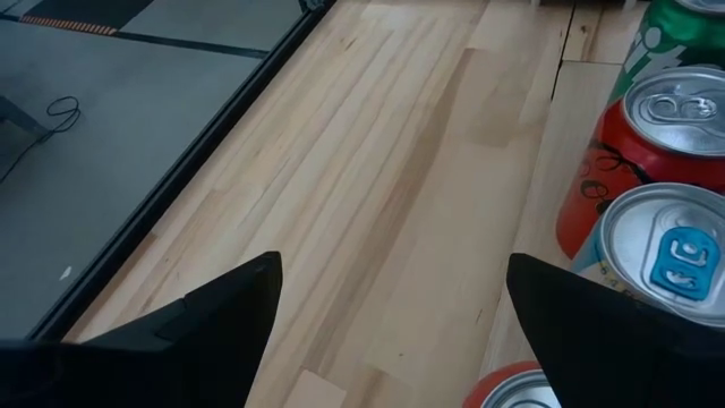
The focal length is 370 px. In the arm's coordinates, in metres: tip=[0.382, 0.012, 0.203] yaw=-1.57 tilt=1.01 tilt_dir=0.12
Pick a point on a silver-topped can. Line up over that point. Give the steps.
Silver-topped can: pixel (650, 253)
Going straight down, the gripper lands at: (432, 399)
Offset right in the image ≈ 0.083 m
Offset up in the image ≈ 0.010 m
Image right, in the arm's axes = (cos(yaw), sin(yaw)) = (cos(-1.57), sin(-1.57)) = (0.001, -1.000)
Image up, in the arm's axes = (-sin(yaw), cos(yaw)) = (1.000, 0.001)
Move = offset right · image right + offset up · image up = 0.083 · (0.001, -1.000) + 0.010 · (1.000, 0.001) = (0.010, -0.083) m
Target = tip + move = (0.382, 0.012) + (0.010, -0.083) = (0.392, -0.071) m
Distance to move = √(0.010² + (-0.083)²) = 0.084 m
Lined up before the move (within 0.02 m)? 0.084 ≥ 0.02, so no
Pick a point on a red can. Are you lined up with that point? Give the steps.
Red can: pixel (658, 141)
Going straight down, the gripper lands at: (432, 399)
Offset right in the image ≈ 0.112 m
Offset up in the image ≈ 0.065 m
Image right, in the arm's axes = (cos(yaw), sin(yaw)) = (cos(-1.57), sin(-1.57)) = (0.001, -1.000)
Image up, in the arm's axes = (-sin(yaw), cos(yaw)) = (1.000, 0.001)
Move = offset right · image right + offset up · image up = 0.112 · (0.001, -1.000) + 0.065 · (1.000, 0.001) = (0.065, -0.112) m
Target = tip + move = (0.382, 0.012) + (0.065, -0.112) = (0.447, -0.100) m
Distance to move = √(0.065² + (-0.112)²) = 0.129 m
Lined up (within 0.02 m)? 0.129 ≥ 0.02, so no
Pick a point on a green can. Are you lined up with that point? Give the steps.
Green can: pixel (681, 33)
Going straight down, the gripper lands at: (432, 399)
Offset right in the image ≈ 0.159 m
Offset up in the image ≈ 0.145 m
Image right, in the arm's axes = (cos(yaw), sin(yaw)) = (cos(-1.57), sin(-1.57)) = (0.001, -1.000)
Image up, in the arm's axes = (-sin(yaw), cos(yaw)) = (1.000, 0.001)
Move = offset right · image right + offset up · image up = 0.159 · (0.001, -1.000) + 0.145 · (1.000, 0.001) = (0.145, -0.159) m
Target = tip + move = (0.382, 0.012) + (0.145, -0.159) = (0.527, -0.147) m
Distance to move = √(0.145² + (-0.159)²) = 0.215 m
Lined up (within 0.02 m)? 0.215 ≥ 0.02, so no
